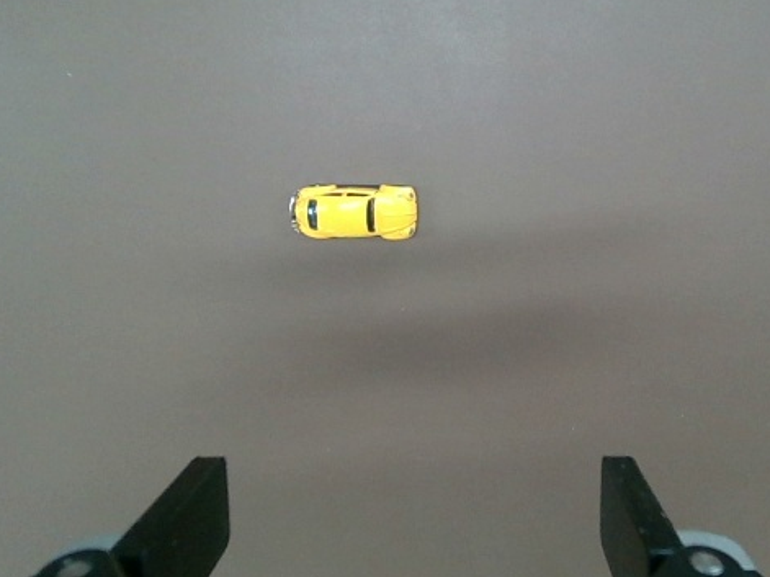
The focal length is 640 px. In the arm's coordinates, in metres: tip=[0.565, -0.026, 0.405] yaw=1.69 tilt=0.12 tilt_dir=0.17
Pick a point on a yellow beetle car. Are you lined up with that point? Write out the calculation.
Yellow beetle car: at (332, 211)
Spot straight below the gripper: (441, 203)
Gap right in the image ≈ -0.092 m
Gap up in the image ≈ 0.000 m
Image right, in the arm's axes = (cos(yaw), sin(yaw)) = (cos(1.69), sin(1.69)) = (-0.119, 0.993)
Image up, in the arm's axes = (-sin(yaw), cos(yaw)) = (-0.993, -0.119)
Move = gap right × image right + gap up × image up = -0.092 × (-0.119, 0.993) + 0.000 × (-0.993, -0.119) = (0.011, -0.091) m
New position = tip + move = (0.565, -0.026) + (0.011, -0.091) = (0.576, -0.117) m
Length of the move = √(0.011² + (-0.091)²) = 0.092 m
Lined up (within 0.02 m)? 0.092 ≥ 0.02, so no
